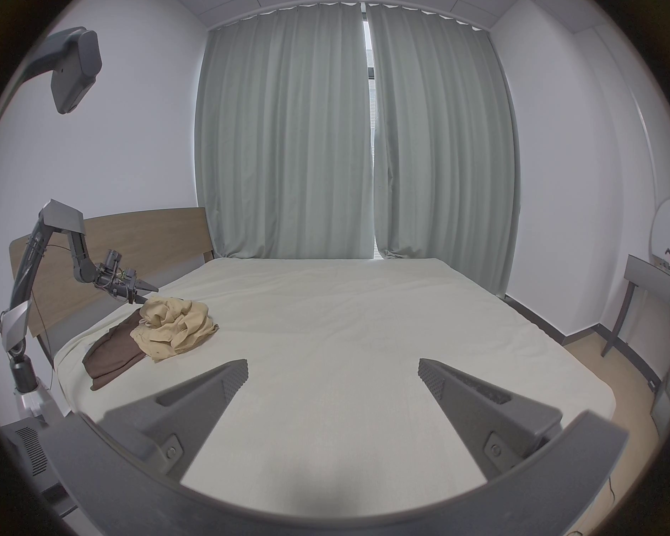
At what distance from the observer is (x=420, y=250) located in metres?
1.413

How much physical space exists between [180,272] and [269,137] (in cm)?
122.6

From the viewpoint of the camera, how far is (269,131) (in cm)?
117.6

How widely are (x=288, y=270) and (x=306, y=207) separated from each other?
1.722 ft

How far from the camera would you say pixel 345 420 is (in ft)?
0.943

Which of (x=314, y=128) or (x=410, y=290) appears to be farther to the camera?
(x=314, y=128)

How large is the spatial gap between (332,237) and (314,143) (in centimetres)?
73.3

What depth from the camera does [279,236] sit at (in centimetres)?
145.7

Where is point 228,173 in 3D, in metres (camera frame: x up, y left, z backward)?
(0.785, 0.886, -1.301)

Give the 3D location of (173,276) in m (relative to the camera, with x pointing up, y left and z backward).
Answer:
(-0.061, 1.154, -1.048)

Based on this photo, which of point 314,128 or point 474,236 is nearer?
point 314,128

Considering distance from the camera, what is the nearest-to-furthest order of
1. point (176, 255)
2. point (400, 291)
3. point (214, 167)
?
point (400, 291)
point (176, 255)
point (214, 167)

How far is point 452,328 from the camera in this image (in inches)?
21.55

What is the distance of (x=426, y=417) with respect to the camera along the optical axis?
0.888 ft

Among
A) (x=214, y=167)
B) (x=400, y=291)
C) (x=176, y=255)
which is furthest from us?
(x=214, y=167)

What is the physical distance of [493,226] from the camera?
1.257m

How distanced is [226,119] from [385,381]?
77.35 inches

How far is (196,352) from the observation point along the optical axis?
0.444m

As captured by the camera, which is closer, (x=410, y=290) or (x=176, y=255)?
(x=410, y=290)

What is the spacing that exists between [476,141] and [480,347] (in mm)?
1567

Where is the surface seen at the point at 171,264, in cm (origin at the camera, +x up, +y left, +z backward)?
(2.5, 115.0, -102.5)

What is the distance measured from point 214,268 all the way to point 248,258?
31.0 cm

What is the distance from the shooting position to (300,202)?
1.385 m
